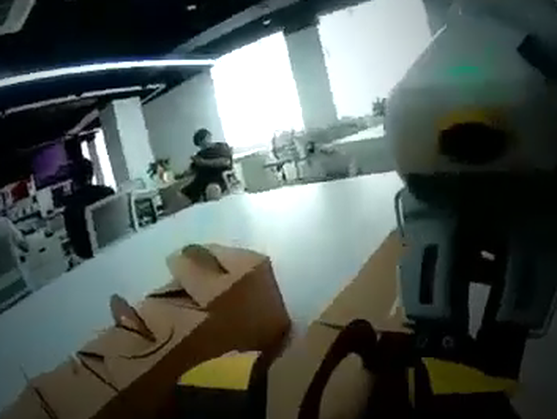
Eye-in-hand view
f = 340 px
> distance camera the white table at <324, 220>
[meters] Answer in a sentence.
The estimated depth of the white table at <324, 220> from the camera is 0.68m.
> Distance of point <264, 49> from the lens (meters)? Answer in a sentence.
Measured from the camera, point <264, 49> is 4.65m away.
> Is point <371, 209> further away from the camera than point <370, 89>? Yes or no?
no
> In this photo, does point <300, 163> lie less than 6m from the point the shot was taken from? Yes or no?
yes
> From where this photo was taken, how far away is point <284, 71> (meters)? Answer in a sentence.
The distance from the camera to point <284, 71> comes out to 4.62m.
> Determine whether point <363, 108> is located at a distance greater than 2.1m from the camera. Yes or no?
yes
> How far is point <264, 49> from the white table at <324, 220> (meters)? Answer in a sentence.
The 3D distance between point <264, 49> and the white table at <324, 220> comes to 4.66m.
